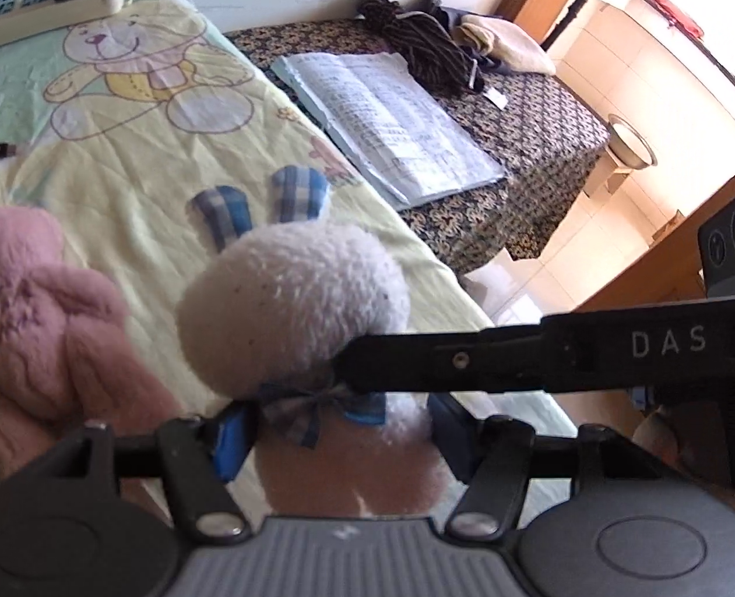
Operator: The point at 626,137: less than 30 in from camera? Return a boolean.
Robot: false
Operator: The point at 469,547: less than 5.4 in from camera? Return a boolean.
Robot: true
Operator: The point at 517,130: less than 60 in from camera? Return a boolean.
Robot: true
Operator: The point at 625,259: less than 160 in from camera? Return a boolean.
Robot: true
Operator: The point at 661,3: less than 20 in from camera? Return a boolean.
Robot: false
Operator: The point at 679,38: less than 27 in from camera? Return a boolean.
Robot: false
